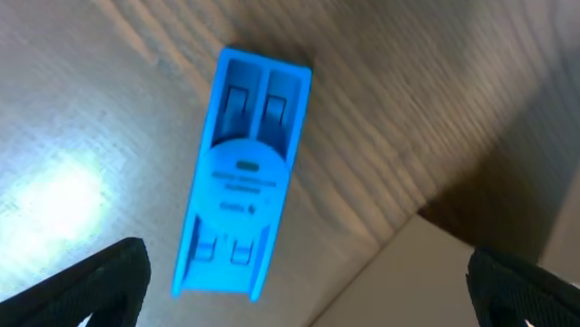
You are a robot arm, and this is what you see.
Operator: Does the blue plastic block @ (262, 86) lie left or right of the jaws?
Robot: left
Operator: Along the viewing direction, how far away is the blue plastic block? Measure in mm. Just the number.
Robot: 192
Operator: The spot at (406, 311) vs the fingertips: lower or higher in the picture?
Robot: lower
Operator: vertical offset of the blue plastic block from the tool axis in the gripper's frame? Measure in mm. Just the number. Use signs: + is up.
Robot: +13
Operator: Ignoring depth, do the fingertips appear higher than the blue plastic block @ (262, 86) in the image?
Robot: no
